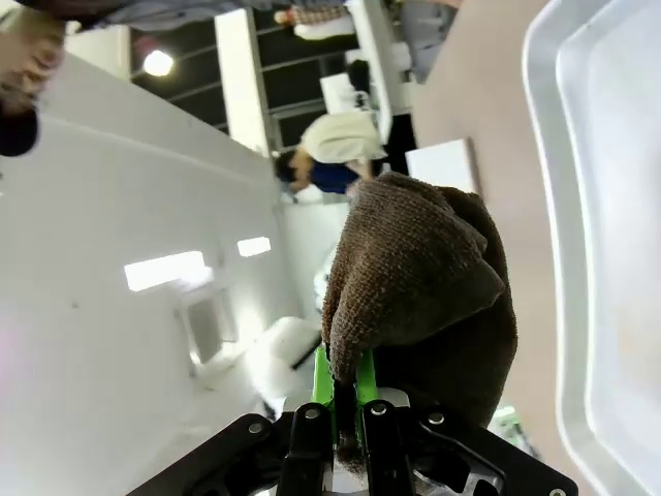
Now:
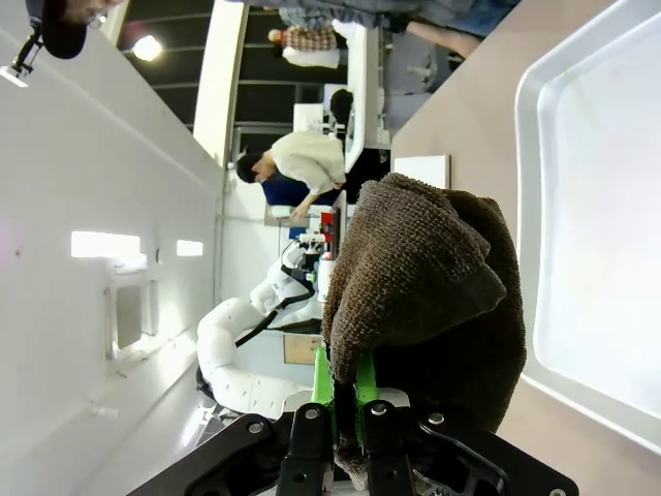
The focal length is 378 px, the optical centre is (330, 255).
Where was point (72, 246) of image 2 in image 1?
[128, 280]
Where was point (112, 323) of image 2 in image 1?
[189, 342]
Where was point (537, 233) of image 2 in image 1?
[583, 268]
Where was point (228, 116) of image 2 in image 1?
[261, 105]
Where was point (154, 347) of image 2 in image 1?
[239, 352]
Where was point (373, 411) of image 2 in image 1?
on the gripper
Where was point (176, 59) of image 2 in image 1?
[192, 64]
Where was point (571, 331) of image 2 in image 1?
[628, 410]
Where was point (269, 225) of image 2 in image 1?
[328, 204]
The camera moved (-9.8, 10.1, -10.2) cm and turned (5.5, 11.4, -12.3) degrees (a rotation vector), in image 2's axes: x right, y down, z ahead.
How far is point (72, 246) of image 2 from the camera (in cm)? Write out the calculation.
In image 1: (128, 280)
Lens distortion: too large to triangulate
Depth ≈ 205.3 cm
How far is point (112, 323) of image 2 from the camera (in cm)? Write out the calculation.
In image 1: (189, 342)
Lens distortion: too large to triangulate
Depth ≈ 254.5 cm
